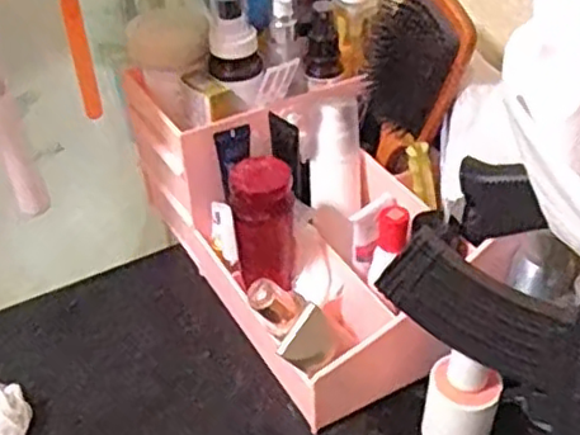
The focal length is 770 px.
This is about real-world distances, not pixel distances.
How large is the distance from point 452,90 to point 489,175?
130mm

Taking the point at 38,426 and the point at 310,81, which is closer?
the point at 38,426

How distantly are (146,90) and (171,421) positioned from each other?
302 millimetres

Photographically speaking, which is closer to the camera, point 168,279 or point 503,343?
point 503,343

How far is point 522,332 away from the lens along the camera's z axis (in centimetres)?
48.3

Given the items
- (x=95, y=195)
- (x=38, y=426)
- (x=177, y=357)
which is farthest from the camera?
(x=95, y=195)

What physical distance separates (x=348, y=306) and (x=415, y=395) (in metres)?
0.09

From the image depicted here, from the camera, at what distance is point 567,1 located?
39.3 cm

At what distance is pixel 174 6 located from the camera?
1239 millimetres

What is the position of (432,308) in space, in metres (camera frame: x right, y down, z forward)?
(0.093, 0.060, 0.507)

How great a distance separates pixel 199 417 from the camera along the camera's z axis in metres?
0.62

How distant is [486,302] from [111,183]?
1416 millimetres

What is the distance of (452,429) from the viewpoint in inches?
22.56

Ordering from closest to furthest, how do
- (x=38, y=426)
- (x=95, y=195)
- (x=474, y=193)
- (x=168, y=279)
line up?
1. (x=474, y=193)
2. (x=38, y=426)
3. (x=168, y=279)
4. (x=95, y=195)

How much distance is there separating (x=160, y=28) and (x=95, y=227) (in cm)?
69.7

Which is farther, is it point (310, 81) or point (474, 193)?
point (310, 81)

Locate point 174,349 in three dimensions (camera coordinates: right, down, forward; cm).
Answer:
(-10.2, 11.6, 67.5)

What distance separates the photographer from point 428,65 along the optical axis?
56.6 centimetres

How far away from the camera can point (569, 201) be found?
42.1cm

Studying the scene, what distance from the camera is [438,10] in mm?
545

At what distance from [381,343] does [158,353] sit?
0.21 meters

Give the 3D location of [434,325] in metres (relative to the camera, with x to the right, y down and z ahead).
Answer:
(0.096, 0.072, 0.515)

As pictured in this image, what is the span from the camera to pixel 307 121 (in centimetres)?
67.8
